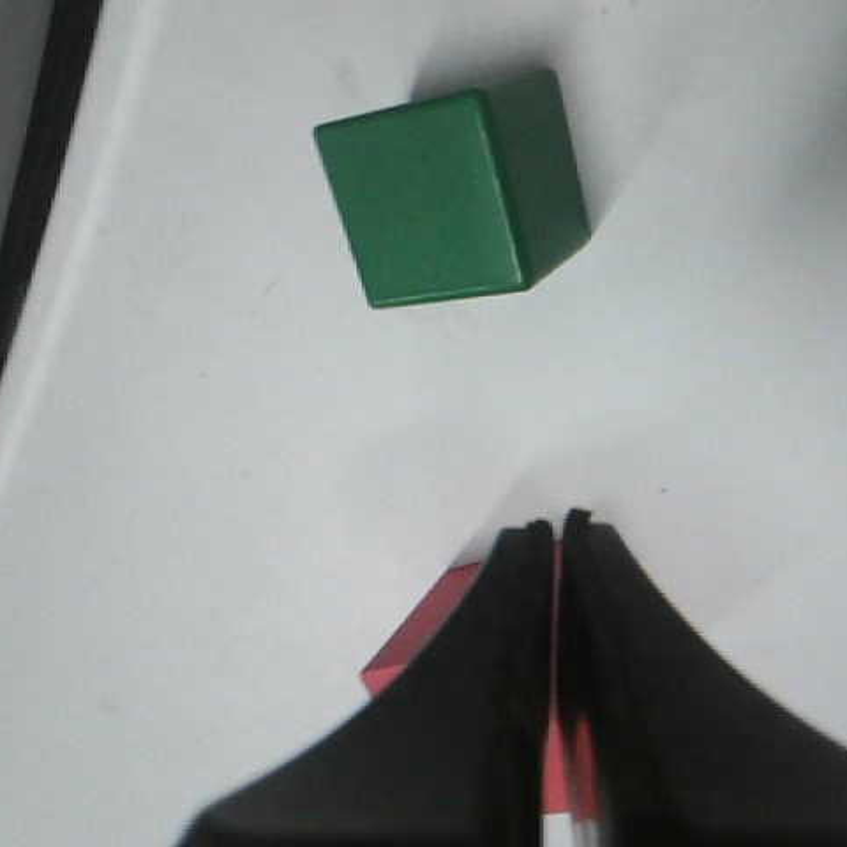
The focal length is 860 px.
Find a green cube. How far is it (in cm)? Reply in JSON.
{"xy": [452, 196], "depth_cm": 20.8}
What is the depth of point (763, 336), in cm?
24.4
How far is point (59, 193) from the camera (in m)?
0.326
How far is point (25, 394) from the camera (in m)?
0.378
